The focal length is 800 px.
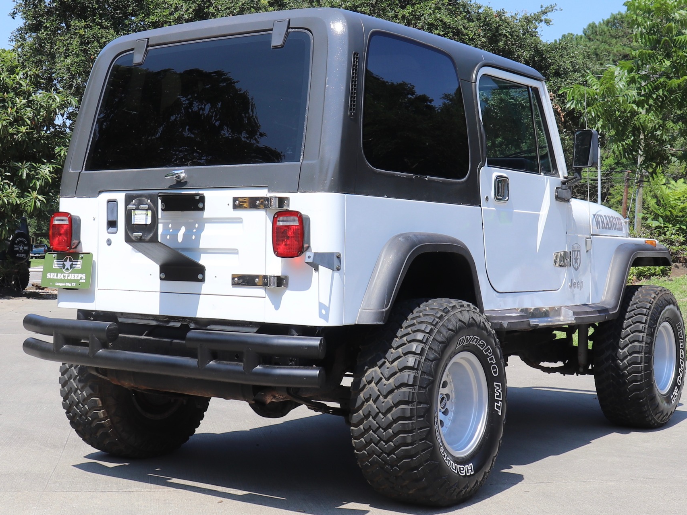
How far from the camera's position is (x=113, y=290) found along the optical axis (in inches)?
171

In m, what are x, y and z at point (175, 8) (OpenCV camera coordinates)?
(-4.61, -6.82, 21.96)

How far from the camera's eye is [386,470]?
149 inches

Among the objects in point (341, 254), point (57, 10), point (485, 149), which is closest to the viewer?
point (341, 254)

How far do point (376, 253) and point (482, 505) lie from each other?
143 cm

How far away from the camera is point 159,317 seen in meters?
4.23

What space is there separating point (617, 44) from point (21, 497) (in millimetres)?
50976

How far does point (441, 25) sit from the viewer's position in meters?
23.1

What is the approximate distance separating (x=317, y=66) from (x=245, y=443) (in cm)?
281

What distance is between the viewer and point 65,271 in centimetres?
442

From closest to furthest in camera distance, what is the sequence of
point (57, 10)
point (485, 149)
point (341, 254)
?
point (341, 254) < point (485, 149) < point (57, 10)

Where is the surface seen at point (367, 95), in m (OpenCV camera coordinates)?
(0.12, -0.81, 4.00)

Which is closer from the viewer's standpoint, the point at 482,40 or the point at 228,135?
the point at 228,135

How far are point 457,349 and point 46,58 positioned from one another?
22.1 m

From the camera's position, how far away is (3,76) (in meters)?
17.0

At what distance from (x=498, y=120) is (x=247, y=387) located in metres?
2.32

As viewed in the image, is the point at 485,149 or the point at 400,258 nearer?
the point at 400,258

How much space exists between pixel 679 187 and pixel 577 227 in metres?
10.9

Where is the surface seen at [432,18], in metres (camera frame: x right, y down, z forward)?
(2.55, -6.82, 22.89)

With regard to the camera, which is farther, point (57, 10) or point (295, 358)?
point (57, 10)

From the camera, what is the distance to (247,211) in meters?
3.90

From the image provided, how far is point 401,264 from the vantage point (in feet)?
12.6

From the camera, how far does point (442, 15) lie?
75.7ft
